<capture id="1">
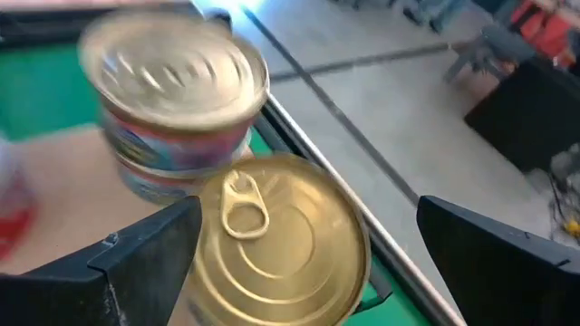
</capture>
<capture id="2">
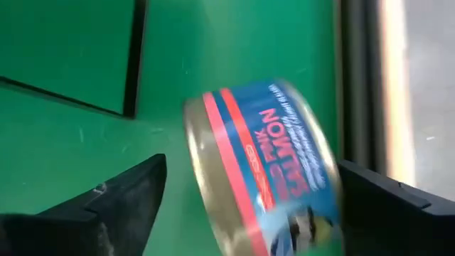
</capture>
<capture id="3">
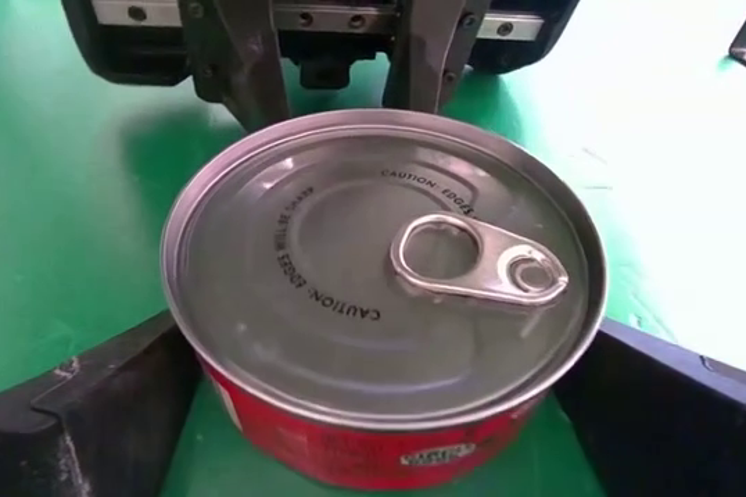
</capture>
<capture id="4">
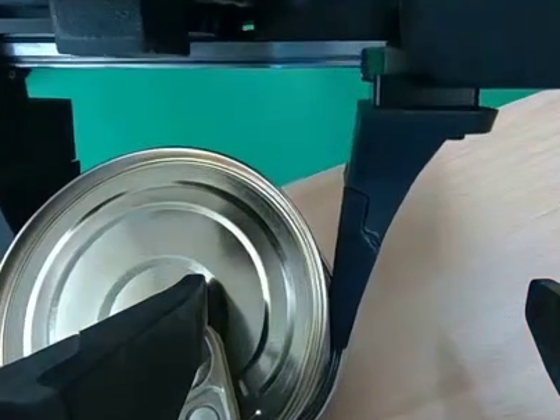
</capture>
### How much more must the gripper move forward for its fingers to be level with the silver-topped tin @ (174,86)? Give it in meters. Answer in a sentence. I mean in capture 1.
Depth-wise, along the approach, the silver-topped tin @ (174,86) lies in front of the fingers by 0.052 meters.

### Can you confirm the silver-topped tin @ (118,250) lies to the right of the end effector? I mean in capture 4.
No

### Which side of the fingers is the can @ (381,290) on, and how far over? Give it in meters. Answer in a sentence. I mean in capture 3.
Measured sideways from the fingers, the position of the can @ (381,290) is 0.002 meters left.

